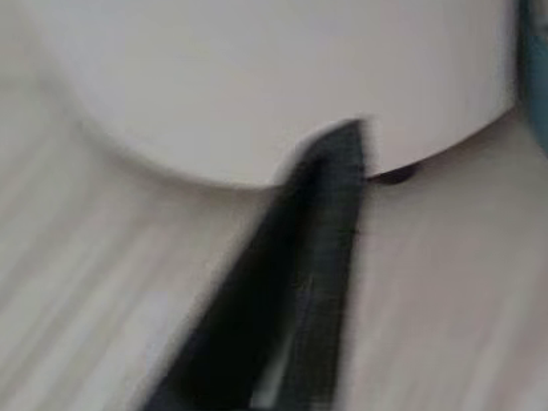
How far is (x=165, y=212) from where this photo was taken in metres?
0.356

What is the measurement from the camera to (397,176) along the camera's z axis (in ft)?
1.127

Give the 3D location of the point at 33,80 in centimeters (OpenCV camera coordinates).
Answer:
(-10.4, -5.7, 42.3)

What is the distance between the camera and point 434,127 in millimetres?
321

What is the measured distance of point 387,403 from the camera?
283 millimetres

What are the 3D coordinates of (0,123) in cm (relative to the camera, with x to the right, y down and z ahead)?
(-11.4, -3.6, 40.7)

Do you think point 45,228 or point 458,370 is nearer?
point 458,370

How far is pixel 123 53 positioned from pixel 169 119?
0.030 m

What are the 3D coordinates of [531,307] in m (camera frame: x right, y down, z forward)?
(0.089, 0.036, 0.293)

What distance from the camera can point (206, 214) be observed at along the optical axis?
1.153 ft

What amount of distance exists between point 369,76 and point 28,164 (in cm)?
16.2

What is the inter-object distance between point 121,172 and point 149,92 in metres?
0.058

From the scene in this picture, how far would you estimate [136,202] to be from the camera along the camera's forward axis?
36.2cm

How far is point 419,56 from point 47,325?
16.2cm

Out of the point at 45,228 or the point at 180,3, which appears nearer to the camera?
the point at 180,3

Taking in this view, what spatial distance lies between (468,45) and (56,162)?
0.180 m

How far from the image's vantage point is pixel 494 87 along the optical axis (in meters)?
0.326

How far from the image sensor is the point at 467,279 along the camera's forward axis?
0.306m

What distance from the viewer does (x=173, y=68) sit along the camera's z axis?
310 millimetres

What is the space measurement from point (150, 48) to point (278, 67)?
0.044 meters
